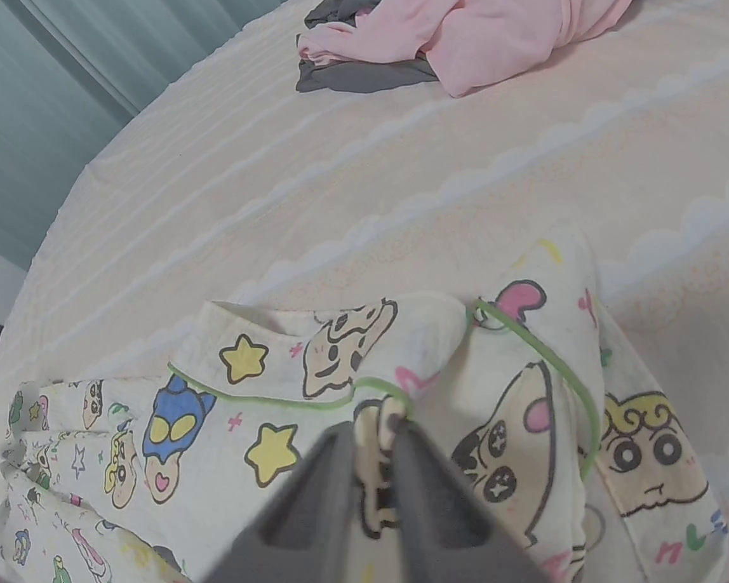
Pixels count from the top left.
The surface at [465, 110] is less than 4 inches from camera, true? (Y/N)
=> N
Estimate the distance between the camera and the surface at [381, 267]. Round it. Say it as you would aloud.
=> six inches
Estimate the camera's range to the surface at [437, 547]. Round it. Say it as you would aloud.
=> two inches
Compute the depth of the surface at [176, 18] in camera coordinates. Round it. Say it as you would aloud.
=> thirty-six inches
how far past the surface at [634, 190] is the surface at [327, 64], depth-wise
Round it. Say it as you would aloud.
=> six inches
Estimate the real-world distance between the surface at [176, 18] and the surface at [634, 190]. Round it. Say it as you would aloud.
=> sixty-one inches
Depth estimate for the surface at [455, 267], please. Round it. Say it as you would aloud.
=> six inches
